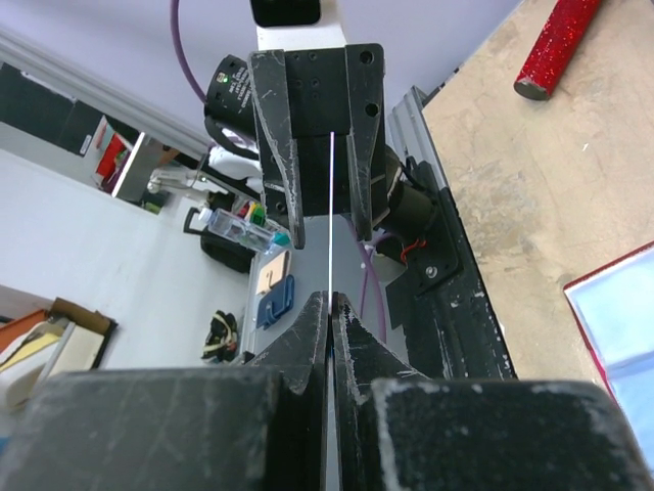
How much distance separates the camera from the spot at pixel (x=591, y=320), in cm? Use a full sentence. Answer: Along the camera's viewing axis, the spot at pixel (x=591, y=320) is 29 cm out.
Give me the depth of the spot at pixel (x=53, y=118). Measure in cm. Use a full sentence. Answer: The range from the camera to the spot at pixel (x=53, y=118) is 102 cm.
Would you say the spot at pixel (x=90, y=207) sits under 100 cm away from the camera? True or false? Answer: False
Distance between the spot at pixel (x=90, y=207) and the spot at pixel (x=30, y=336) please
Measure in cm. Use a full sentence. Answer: A string stretched from the spot at pixel (x=90, y=207) to the spot at pixel (x=30, y=336) would measure 93 cm.
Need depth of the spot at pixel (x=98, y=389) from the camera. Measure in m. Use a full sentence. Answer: Along the camera's viewing axis, the spot at pixel (x=98, y=389) is 0.03 m out.
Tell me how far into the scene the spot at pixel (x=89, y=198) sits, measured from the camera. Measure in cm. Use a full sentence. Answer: Relative to the camera, the spot at pixel (x=89, y=198) sits at a depth of 273 cm.
